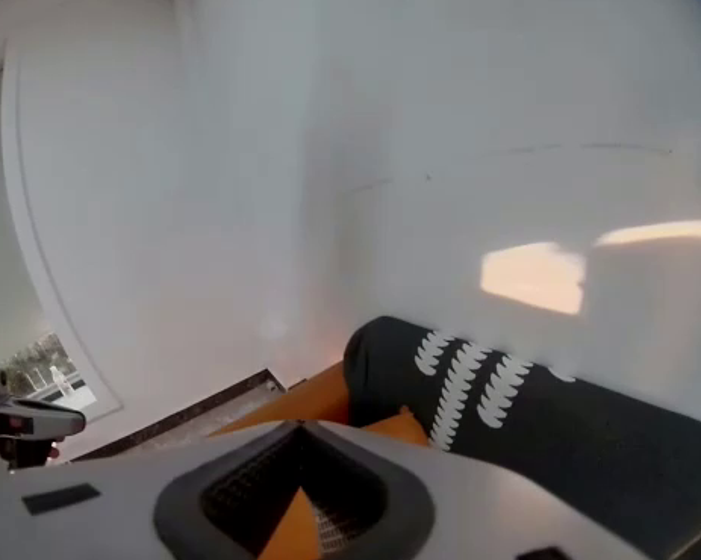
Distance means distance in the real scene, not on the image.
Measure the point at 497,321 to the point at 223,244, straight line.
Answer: 111.8 cm
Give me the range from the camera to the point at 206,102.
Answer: 77.2 cm
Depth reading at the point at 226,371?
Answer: 108.3 cm
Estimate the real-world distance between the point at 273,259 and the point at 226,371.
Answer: 74.6 cm
